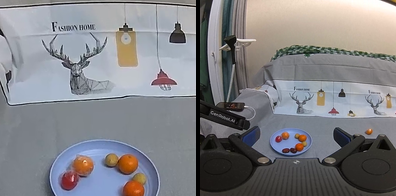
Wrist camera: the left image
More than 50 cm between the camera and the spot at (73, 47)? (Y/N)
Y
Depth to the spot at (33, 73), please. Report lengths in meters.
0.793 m
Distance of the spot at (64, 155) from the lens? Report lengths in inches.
20.9 in
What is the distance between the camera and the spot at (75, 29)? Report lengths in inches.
32.2 in
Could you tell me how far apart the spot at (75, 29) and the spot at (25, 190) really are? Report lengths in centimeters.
50.7 cm
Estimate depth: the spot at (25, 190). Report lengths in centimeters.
48.2 cm
